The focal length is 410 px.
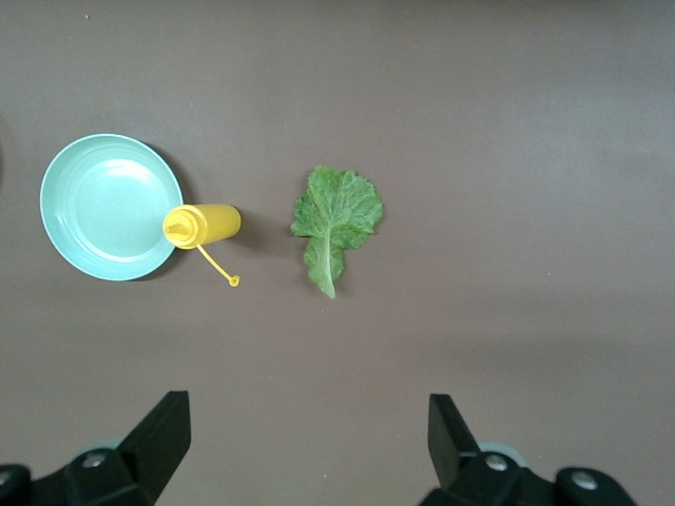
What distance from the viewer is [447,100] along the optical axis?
21.24 inches

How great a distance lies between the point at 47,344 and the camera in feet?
1.992

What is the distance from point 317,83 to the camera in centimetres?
54.2

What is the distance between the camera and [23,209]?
0.579m

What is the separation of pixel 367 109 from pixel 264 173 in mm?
164

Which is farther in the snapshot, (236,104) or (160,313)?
(160,313)

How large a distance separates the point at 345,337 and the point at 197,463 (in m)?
0.308

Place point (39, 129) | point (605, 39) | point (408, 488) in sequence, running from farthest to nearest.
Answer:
point (408, 488) → point (39, 129) → point (605, 39)

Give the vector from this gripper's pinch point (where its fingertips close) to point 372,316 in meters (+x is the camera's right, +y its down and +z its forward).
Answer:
(0.057, 0.029, 0.422)

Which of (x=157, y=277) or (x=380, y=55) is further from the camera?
(x=157, y=277)

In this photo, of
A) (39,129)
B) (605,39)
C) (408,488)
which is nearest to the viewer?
(605,39)

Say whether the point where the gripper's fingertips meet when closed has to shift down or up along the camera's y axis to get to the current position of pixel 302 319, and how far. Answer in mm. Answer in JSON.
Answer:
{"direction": "down", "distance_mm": 34}

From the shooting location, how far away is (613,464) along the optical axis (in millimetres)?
607

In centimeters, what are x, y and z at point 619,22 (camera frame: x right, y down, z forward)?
(35.8, -29.8, 52.0)

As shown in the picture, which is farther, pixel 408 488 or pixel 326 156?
pixel 408 488

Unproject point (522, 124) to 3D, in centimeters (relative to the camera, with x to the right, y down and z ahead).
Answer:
(24.3, -17.3, 54.1)

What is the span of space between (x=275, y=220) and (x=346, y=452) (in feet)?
1.200

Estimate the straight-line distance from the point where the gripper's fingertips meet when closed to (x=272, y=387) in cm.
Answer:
47.2

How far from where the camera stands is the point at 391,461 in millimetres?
618

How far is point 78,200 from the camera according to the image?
0.566 m

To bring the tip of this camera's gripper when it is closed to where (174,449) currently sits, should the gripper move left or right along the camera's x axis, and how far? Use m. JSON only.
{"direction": "left", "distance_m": 0.045}

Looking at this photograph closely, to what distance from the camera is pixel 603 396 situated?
592 mm

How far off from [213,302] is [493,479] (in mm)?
539

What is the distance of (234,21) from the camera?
0.534 metres

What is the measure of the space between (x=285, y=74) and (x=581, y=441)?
679mm

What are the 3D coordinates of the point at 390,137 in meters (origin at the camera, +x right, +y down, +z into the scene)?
(0.068, -0.158, 0.549)
